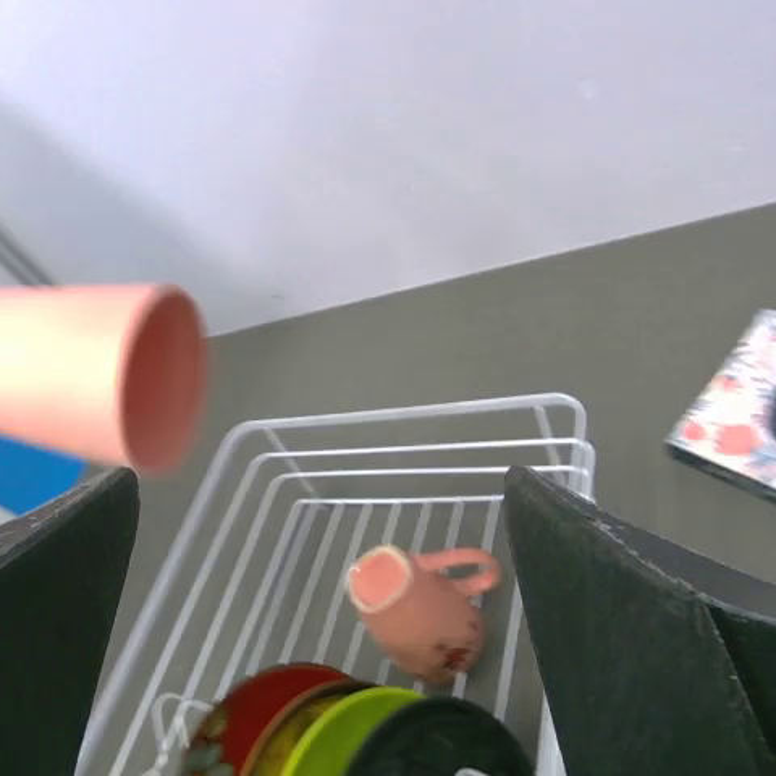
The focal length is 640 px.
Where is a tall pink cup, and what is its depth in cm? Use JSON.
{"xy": [86, 372], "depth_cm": 24.6}
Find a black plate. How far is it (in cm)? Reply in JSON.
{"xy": [438, 736], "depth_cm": 33.5}
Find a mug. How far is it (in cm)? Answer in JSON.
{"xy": [417, 610], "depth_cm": 38.7}
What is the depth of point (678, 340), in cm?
53.7
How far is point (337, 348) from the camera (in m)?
0.772
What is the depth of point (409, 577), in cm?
38.6
